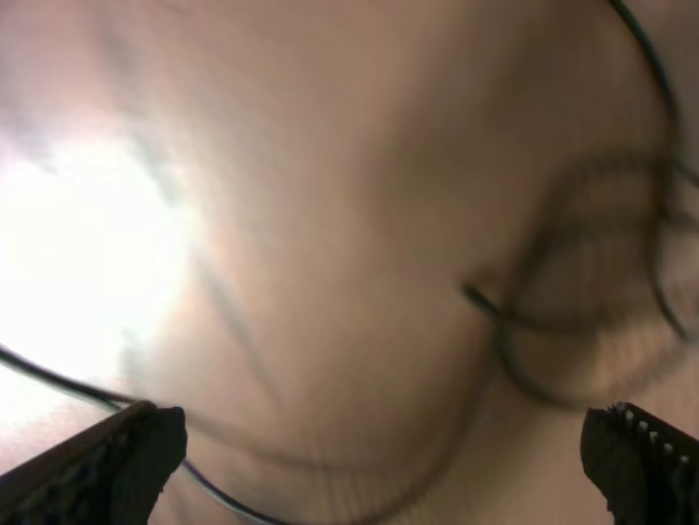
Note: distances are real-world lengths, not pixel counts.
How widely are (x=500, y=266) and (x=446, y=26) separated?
4.91 inches

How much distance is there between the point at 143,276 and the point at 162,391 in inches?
2.48

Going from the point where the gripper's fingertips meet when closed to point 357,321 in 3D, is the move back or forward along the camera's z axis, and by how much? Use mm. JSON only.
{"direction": "forward", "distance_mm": 161}

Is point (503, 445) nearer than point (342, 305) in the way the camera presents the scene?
No

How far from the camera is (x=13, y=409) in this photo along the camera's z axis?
0.246 meters

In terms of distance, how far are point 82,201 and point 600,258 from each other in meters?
0.270

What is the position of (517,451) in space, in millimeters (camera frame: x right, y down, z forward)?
(107, 120, 293)

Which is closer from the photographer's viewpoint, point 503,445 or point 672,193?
point 672,193

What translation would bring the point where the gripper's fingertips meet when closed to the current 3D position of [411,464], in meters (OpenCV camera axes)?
(0.031, 0.089, 0.191)

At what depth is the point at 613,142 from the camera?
245 millimetres

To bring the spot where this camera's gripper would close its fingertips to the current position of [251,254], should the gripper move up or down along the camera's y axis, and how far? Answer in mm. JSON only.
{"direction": "up", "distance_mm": 38}

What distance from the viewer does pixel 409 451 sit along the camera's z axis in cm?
28.3

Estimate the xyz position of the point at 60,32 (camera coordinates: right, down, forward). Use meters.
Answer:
(-0.119, -0.095, 0.204)

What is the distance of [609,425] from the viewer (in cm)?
9.0

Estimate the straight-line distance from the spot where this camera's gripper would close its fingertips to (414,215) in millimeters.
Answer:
161

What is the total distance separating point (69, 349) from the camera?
9.50 inches

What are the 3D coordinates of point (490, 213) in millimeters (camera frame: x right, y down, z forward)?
(75, -26, 247)

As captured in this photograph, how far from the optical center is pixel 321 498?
0.932 ft

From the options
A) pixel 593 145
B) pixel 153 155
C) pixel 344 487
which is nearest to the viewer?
pixel 153 155

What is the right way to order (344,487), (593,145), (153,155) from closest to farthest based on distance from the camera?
(153,155) < (593,145) < (344,487)

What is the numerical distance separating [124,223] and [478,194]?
0.174 meters

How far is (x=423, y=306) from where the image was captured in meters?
0.258

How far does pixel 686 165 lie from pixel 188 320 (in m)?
0.285

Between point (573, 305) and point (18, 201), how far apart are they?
28.8 cm

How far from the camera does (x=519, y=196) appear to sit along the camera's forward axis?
247 millimetres

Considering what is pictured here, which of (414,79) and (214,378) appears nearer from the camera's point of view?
(414,79)

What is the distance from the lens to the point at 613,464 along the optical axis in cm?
8.9
